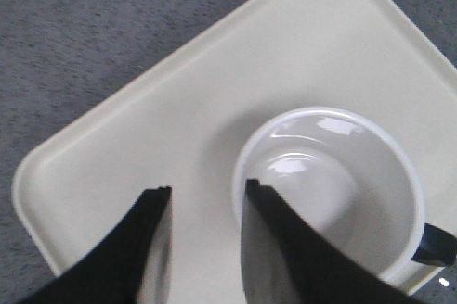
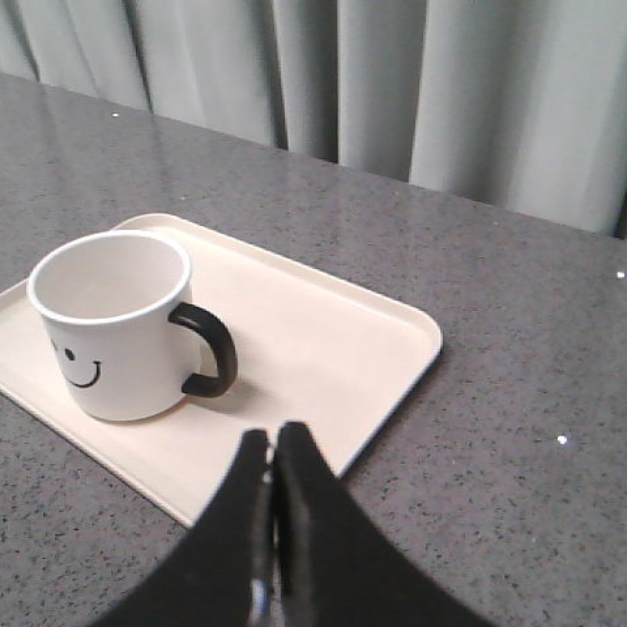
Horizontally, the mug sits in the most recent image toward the left.
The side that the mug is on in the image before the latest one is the right.
